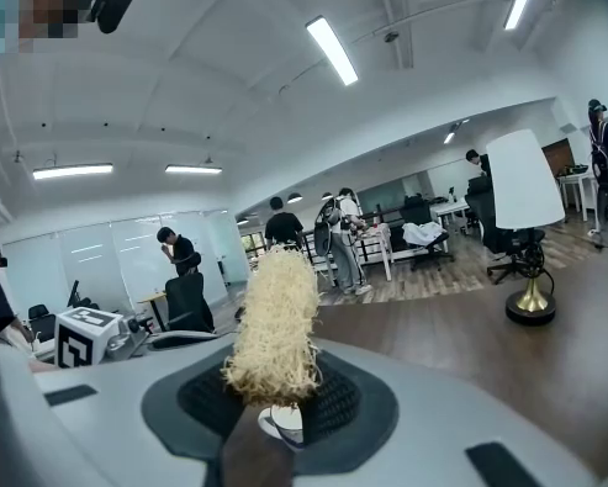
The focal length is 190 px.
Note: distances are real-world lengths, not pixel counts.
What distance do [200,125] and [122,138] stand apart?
153.1 centimetres

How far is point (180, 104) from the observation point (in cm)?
233.6

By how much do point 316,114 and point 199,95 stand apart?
2378 millimetres

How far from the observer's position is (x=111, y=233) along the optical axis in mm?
2528

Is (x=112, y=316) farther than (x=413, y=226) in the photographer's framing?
No

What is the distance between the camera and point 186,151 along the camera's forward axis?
3480mm

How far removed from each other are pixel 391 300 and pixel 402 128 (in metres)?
2.981

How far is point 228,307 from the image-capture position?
3.481 meters

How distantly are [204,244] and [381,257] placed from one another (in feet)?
13.829

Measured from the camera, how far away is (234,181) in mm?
5195

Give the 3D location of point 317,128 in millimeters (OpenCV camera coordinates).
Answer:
(345, -2472, 3706)

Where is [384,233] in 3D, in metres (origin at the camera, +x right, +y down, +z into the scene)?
(1.264, -0.157, 2.875)

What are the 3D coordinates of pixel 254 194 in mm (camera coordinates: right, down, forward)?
(-1336, -1372, 4918)

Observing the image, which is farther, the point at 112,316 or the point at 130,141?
the point at 130,141

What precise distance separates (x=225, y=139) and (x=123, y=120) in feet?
7.452

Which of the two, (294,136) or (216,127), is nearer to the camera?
(216,127)

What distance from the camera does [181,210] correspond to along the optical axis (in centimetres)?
398.6

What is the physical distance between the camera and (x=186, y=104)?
7.910 feet

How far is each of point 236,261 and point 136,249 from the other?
270.8 cm

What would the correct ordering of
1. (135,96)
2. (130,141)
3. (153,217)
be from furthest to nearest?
(153,217), (130,141), (135,96)

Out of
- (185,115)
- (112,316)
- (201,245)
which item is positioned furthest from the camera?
(201,245)

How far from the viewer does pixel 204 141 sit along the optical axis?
3554 millimetres

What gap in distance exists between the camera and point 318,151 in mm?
3824
